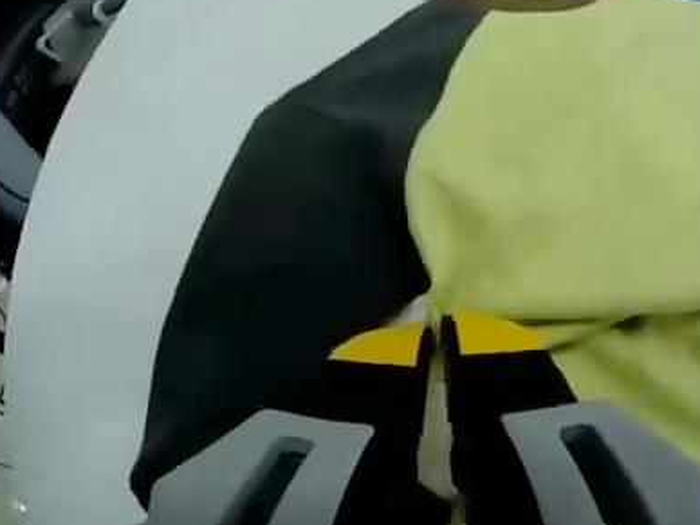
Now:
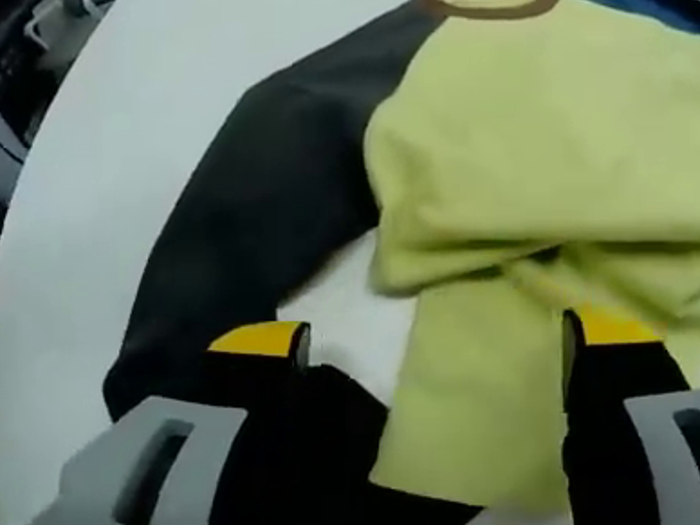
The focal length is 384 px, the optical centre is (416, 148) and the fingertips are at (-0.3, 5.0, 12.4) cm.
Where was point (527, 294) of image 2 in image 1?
[608, 365]
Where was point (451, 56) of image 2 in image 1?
[496, 58]
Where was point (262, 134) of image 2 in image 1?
[283, 165]
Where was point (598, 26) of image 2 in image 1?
[651, 14]
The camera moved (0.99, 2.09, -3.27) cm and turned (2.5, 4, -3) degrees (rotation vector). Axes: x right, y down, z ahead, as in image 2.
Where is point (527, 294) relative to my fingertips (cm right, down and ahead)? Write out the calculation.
In image 1: (608, 365)
Lens distortion: too large to triangulate
Depth ~ 14.0 cm
Right of the camera ~ 4.4 cm
Down from the camera ~ 5.8 cm
Offset = (right, down, depth) - fingertips = (4.4, 5.8, 14.0) - (-0.3, 5.0, 12.4) = (4.7, 0.8, 1.6) cm
Between the fingers? no
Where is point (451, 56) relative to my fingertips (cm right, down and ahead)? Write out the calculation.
In image 1: (496, 58)
Lens distortion: small
Corrected for the turn = (496, 58) rotated by (-2.5, -4, 3) degrees = (472, 80)
Disparity in y = 80 - 56 = 24 px
Pixels from centre = 80 - 148 = -68 px
Depth = (focal length * move down - pixels from centre * move ahead) / disparity = (384 * 2.09 - (-68) * (-3.27)) / 24 = (802.56 - 222.36) / 24 = 580.2 / 24 = 24.2 cm
Right of the camera = (x - centre x) * depth / focal length = (451 - 416) * 24.2 / 384 = 2.2 cm
Down from the camera = (y - centre y) * depth / focal length = (56 - 148) * 24.2 / 384 = -5.8 cm
Offset = (right, down, depth) - fingertips = (2.2, -5.8, 24.2) - (-0.3, 5.0, 12.4) = (2.5, -10.8, 11.8) cm
Between the fingers? no
